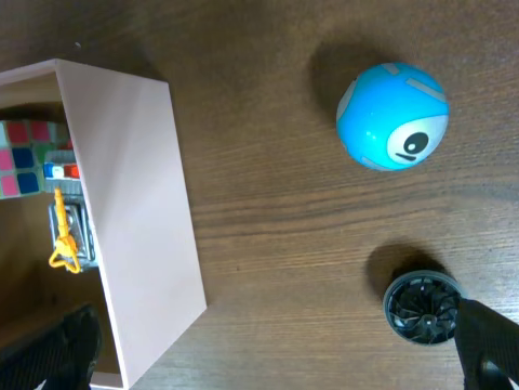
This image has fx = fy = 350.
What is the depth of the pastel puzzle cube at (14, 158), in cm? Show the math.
True size ≈ 5.6 cm
Endpoints: (8, 120), (20, 196)
Apparent size = √((20 − 8)² + (196 − 120)²) = 77 px
Distance = focal length × true size / apparent size = 350 × 5.6 / 77 = 25.5 cm
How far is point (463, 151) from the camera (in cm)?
22.2
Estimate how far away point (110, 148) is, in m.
0.210
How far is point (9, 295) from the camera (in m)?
0.318
